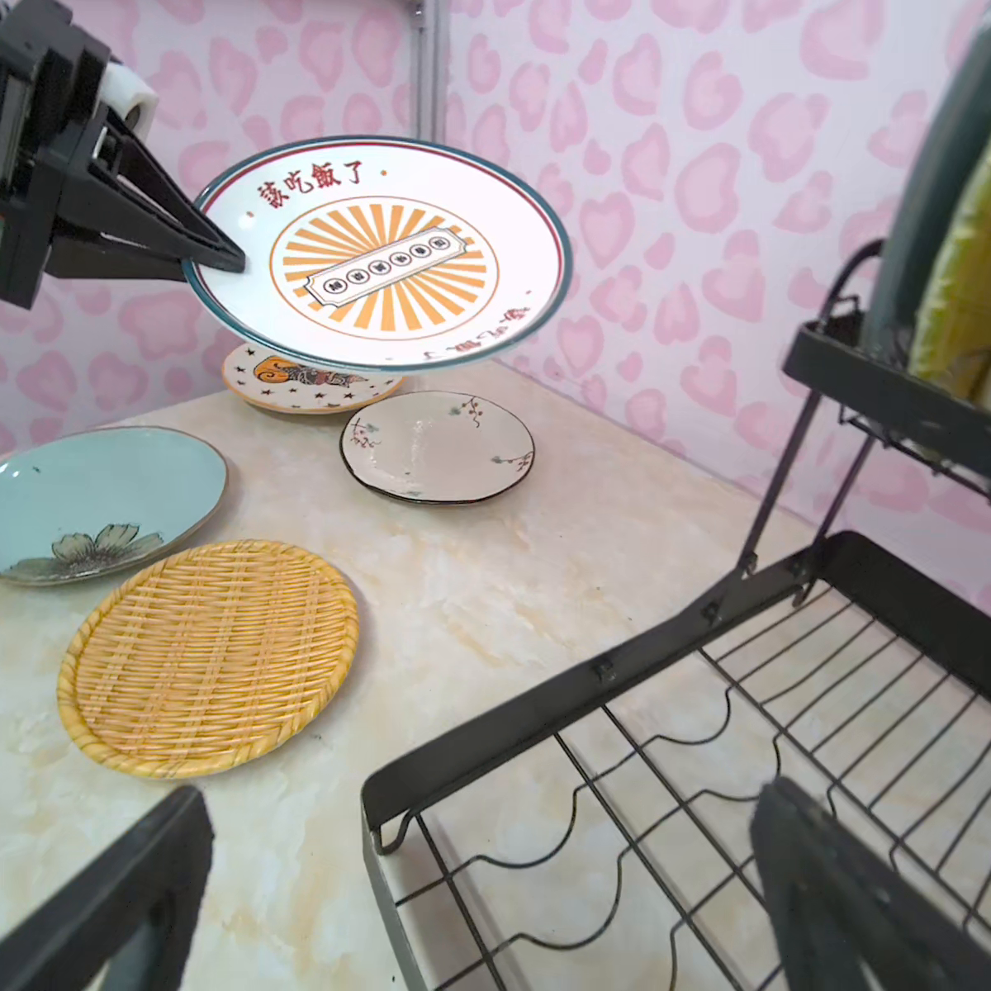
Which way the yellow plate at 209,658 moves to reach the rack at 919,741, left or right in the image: right.
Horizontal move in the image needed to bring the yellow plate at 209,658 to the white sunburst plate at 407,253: right.
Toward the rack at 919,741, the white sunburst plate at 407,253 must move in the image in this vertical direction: down.
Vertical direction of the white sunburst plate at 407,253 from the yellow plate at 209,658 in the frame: up
